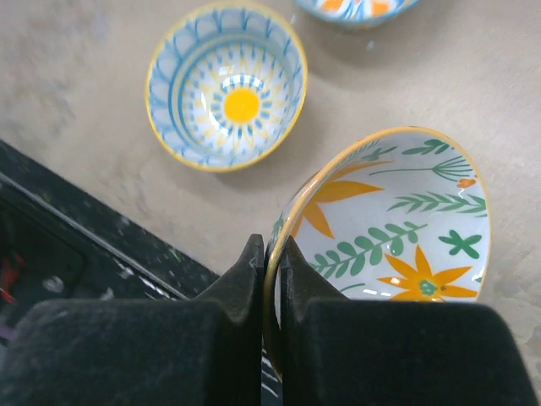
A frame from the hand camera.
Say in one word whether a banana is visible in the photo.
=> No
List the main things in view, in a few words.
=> Three patterned bowls, black gripper, pale surface.
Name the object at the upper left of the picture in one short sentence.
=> It is a small bowl with a blue pattern and a yellow center.
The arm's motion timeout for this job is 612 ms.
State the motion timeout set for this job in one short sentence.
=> The motion timeout is 612 ms.
Compute the depth difference, the point at 40,37 minus the point at 241,270. In inches, please. Just the number.
=> 9.2
Could you figure out which of the leaf-patterned bowl at 397,229 and the point at 312,63 is farther away?
=> point at 312,63
